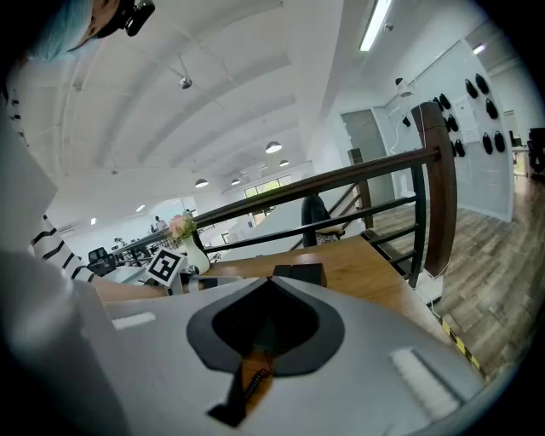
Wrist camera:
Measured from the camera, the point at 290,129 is 4.84 meters away.
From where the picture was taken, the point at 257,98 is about 3.00 meters away.
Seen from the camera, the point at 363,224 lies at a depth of 1.88 meters.
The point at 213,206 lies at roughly 6.34 meters from the camera.
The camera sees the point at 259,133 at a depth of 4.69 meters.
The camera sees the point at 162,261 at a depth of 0.21 meters.
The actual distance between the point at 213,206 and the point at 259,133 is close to 4.14 meters.
